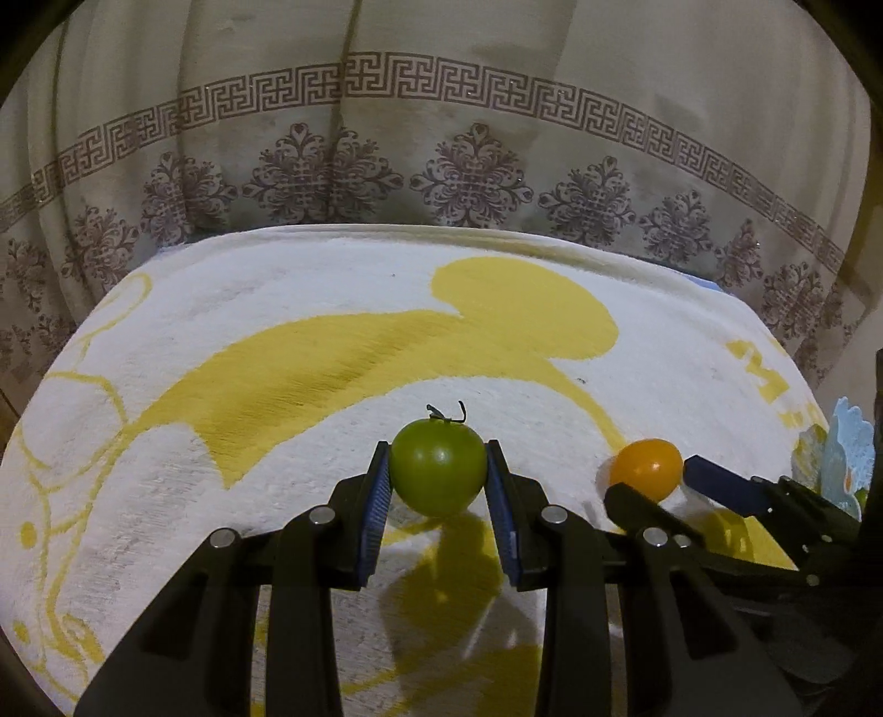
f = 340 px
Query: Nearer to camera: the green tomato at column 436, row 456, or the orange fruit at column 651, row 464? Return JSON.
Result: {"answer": "green tomato"}
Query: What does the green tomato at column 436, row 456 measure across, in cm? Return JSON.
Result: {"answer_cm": 3.2}
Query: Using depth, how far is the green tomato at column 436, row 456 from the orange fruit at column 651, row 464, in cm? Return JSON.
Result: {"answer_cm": 10.9}
